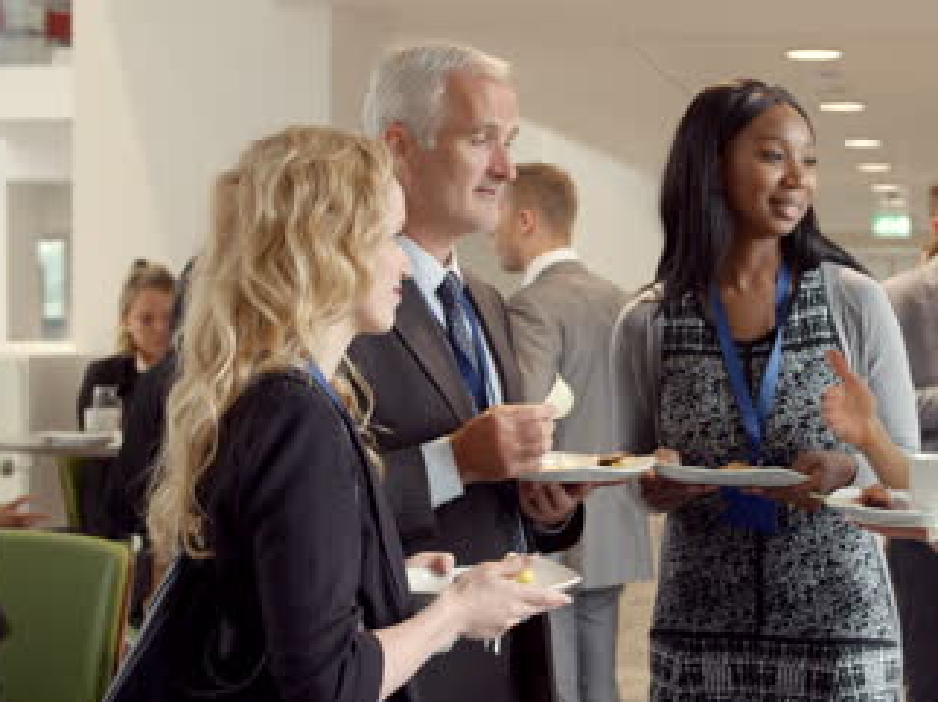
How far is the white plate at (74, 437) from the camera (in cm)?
573.4
